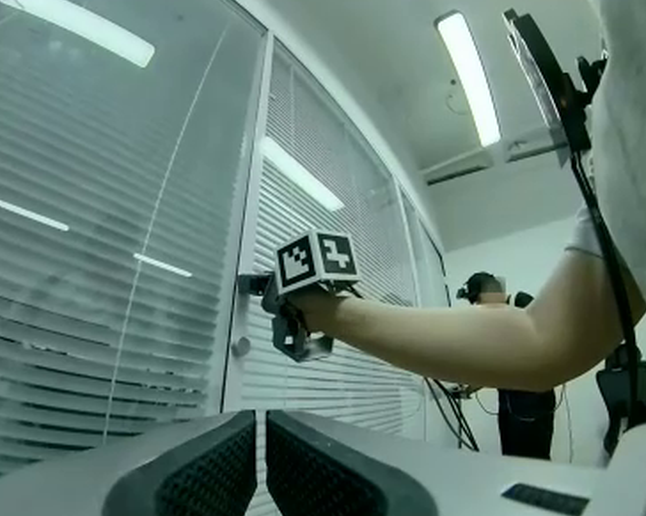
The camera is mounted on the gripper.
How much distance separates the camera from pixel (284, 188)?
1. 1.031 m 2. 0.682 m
2. 0.682 m
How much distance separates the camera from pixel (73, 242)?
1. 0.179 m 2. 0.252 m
2. 0.252 m
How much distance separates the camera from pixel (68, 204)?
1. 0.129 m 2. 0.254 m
2. 0.254 m
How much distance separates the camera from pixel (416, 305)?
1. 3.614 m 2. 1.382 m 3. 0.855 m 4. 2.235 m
2. 1.382 m
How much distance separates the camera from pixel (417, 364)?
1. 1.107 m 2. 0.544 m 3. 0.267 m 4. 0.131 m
3. 0.267 m
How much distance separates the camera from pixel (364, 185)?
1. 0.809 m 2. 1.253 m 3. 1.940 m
2. 1.253 m
